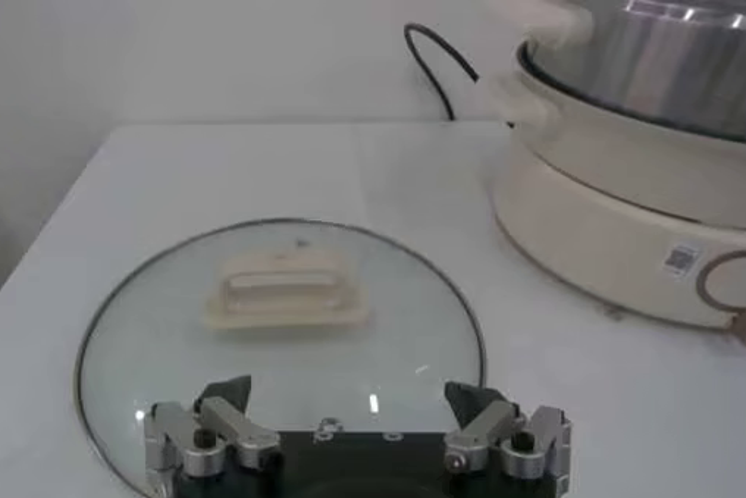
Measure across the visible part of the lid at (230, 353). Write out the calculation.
Real span ≈ 27.9 cm
Edge pixels: (74, 390), (464, 299)
Apparent span = √((464 - 74)² + (390 - 299)²) = 400 px
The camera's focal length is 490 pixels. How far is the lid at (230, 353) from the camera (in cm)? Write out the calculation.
Distance from the camera = focal length × real span / apparent span = 490 × 27.9 / 400 = 34.2 cm
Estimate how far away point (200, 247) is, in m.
0.42
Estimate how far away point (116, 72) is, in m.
0.58
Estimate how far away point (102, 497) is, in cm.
25.6
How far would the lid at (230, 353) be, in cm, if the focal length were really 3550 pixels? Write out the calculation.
Distance from the camera = focal length × real span / apparent span = 3550 × 27.9 / 400 = 247.6 cm
